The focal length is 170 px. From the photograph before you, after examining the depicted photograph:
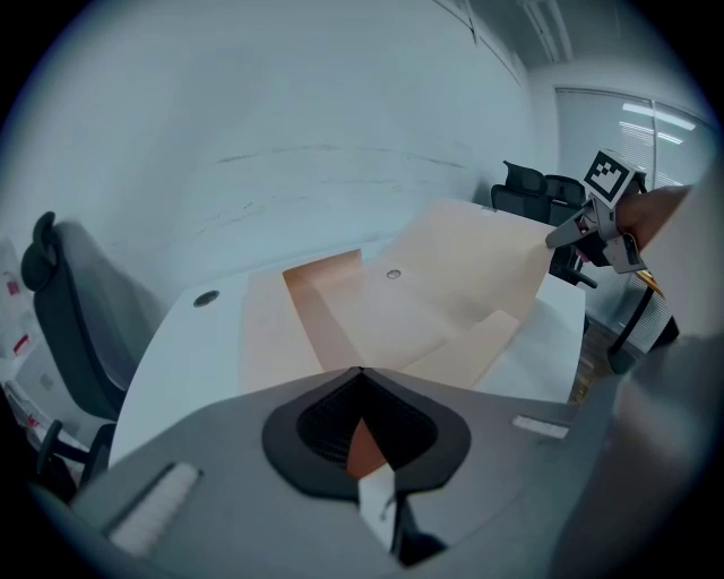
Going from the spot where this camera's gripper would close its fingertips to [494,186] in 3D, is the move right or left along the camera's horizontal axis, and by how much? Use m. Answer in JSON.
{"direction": "right", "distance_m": 0.690}

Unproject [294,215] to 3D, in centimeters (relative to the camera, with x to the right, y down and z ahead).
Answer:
(-19.8, -21.1, 46.4)

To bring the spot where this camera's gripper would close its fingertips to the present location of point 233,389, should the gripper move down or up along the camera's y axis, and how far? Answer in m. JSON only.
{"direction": "down", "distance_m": 0.078}

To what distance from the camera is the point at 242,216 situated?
1.290 ft

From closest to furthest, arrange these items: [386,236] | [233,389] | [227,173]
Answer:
[233,389] → [227,173] → [386,236]

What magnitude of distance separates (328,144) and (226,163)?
0.288 metres

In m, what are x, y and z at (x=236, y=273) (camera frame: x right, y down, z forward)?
(-0.375, -0.041, 0.446)

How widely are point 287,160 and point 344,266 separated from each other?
1.138 feet

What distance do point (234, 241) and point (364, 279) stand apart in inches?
15.17

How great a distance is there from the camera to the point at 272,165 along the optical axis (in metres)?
0.372

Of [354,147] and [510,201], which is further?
[510,201]

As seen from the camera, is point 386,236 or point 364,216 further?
point 386,236

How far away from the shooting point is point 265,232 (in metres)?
0.443

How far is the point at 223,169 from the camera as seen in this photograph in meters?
0.314

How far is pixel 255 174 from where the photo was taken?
0.362 meters

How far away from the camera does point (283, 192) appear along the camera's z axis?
1.380 ft

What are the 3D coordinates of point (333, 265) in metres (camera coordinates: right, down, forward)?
(-0.059, -0.045, 0.352)

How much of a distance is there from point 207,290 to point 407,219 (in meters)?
0.731

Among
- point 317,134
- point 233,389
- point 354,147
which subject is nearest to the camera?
point 233,389

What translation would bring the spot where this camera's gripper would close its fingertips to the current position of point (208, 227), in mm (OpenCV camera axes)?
(-421, -213, 247)

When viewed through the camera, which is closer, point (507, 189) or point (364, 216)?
point (364, 216)

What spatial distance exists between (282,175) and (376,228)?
36.2 centimetres

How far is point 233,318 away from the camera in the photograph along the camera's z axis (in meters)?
0.276

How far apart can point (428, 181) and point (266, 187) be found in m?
0.621

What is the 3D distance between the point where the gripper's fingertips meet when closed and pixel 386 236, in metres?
0.607

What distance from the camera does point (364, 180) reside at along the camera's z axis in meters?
0.514

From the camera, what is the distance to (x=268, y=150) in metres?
0.349
